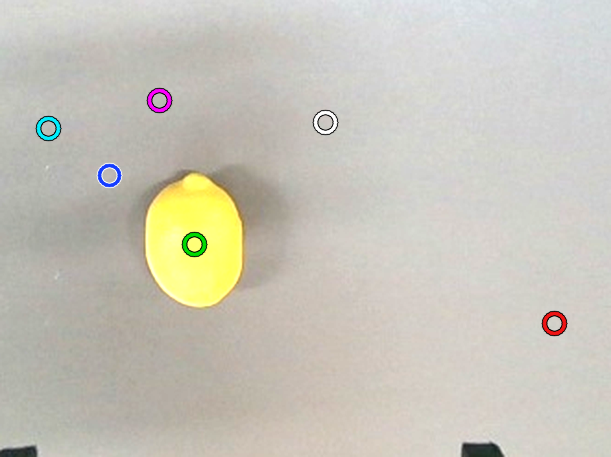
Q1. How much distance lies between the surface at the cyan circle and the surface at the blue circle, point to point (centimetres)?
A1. My estimate is 5.3 centimeters.

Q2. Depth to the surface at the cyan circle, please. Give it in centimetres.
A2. Close to 48.8 centimeters.

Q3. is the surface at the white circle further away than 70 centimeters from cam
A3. No

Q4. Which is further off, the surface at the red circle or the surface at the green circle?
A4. My answer is the surface at the red circle.

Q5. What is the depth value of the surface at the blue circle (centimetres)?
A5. The depth is 50.0 centimeters.

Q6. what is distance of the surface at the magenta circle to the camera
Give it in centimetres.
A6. I'd estimate 48.1 centimeters.

